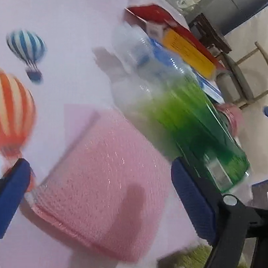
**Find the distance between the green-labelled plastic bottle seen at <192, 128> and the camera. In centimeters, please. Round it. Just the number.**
20

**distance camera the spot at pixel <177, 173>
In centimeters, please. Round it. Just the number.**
11

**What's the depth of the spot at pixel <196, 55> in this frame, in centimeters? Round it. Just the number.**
30

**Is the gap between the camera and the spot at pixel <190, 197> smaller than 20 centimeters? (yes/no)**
yes

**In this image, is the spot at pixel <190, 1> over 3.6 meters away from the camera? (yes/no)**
no

